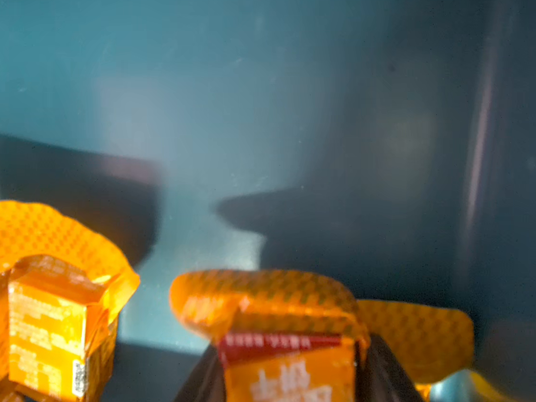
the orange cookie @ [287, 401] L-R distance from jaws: 0.2 cm to the left
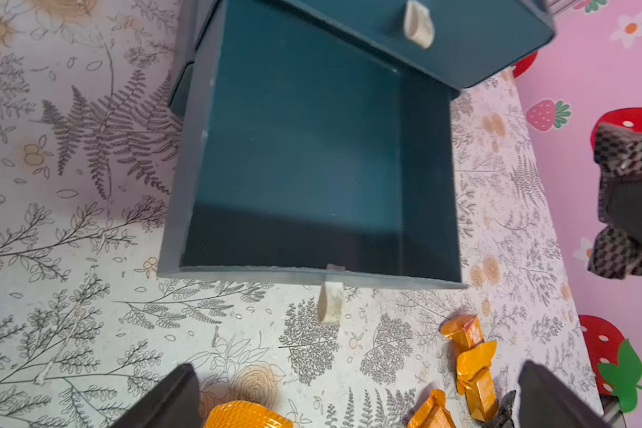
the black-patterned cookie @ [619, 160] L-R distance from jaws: 11.3 cm to the right
